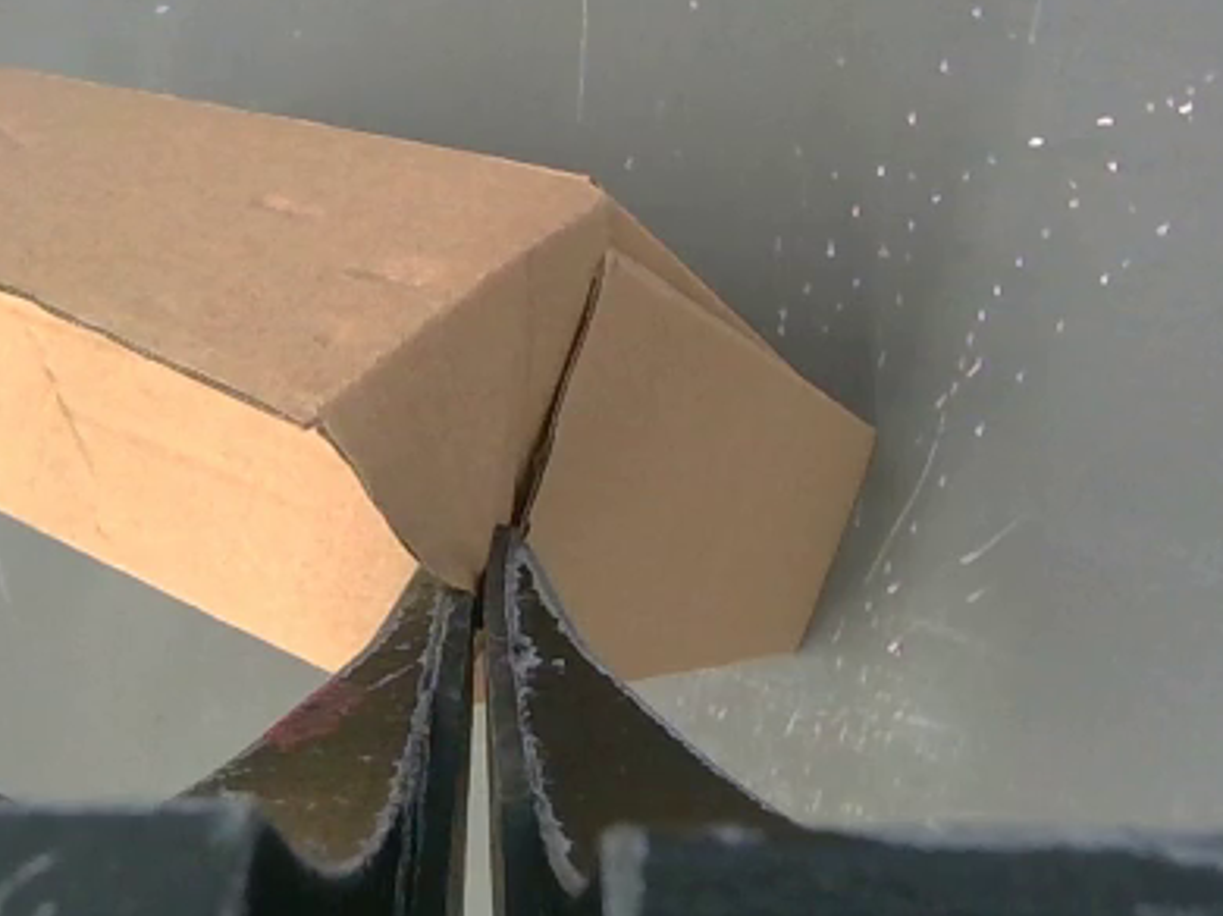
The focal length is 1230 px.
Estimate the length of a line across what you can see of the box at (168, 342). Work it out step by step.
Actual size: about 7.4 cm
Opposite edges: (126, 568), (212, 109)
Size in the image = sqrt((212 - 126)^2 + (568 - 109)^2) = 467 px
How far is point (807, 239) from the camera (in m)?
0.324
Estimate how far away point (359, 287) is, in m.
0.142
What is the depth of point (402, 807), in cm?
7.5
